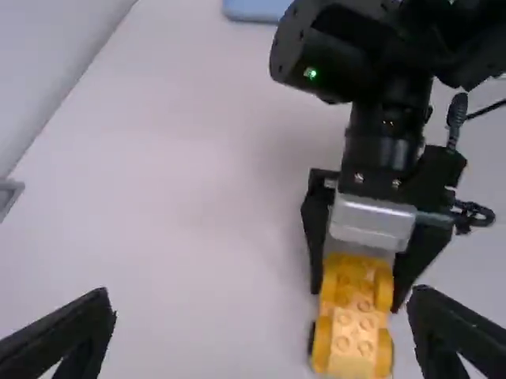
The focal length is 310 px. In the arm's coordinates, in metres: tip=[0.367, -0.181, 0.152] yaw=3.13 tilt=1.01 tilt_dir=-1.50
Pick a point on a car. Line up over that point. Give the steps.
Car: pixel (356, 316)
Going straight down, the gripper lands at: (292, 351)
Offset right in the picture: about 0.051 m
Offset up in the picture: about 0.020 m
Picture right, in the arm's axes = (cos(yaw), sin(yaw)) = (cos(3.13), sin(3.13)) = (-1.000, 0.012)
Picture up, in the arm's axes = (-sin(yaw), cos(yaw)) = (-0.012, -1.000)
Move = offset right * picture right + offset up * picture up = 0.051 * (-1.000, 0.012) + 0.020 * (-0.012, -1.000) = (-0.051, -0.019) m
Target = tip + move = (0.367, -0.181) + (-0.051, -0.019) = (0.316, -0.200) m
Length of the move = sqrt((-0.051)^2 + (-0.019)^2) = 0.054 m
Lined up before the move (within 0.02 m)? 0.054 >= 0.02, so no
